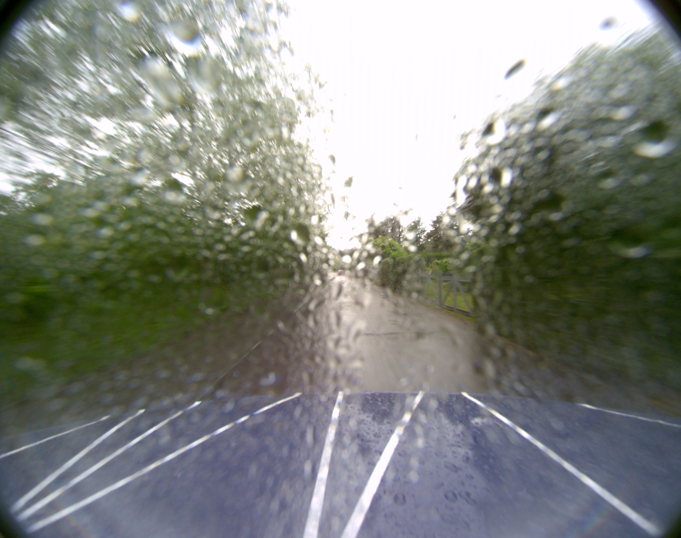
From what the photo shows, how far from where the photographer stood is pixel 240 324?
6.80 m

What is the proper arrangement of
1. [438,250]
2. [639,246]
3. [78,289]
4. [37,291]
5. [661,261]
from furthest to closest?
[438,250], [78,289], [37,291], [639,246], [661,261]

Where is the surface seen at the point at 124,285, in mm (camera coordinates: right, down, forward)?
(-4652, 289, 5116)

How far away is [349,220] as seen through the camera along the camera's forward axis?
921 centimetres

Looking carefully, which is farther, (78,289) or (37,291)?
(78,289)

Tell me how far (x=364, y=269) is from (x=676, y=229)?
32619 mm

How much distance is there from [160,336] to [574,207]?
22.6ft

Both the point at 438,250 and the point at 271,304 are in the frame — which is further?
the point at 438,250

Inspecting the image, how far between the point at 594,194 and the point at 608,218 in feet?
1.76

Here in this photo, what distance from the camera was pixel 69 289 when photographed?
3.98m

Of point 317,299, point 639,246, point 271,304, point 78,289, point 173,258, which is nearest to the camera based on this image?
point 639,246

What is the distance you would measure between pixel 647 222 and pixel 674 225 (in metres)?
0.19

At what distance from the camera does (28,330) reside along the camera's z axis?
3.18 metres

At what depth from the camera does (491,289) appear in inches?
213

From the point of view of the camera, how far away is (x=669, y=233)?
2.25 metres

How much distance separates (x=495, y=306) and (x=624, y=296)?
2475 millimetres

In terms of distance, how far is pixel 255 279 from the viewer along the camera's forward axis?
39.1ft

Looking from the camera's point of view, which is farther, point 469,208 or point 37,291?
point 469,208

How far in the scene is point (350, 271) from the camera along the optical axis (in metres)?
69.8

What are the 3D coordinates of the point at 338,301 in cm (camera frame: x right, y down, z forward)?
(-16, 138, 1121)

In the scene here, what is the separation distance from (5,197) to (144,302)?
275 centimetres

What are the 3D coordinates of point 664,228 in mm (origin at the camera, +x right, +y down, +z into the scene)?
(3128, -421, 2321)

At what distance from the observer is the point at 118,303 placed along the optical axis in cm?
465
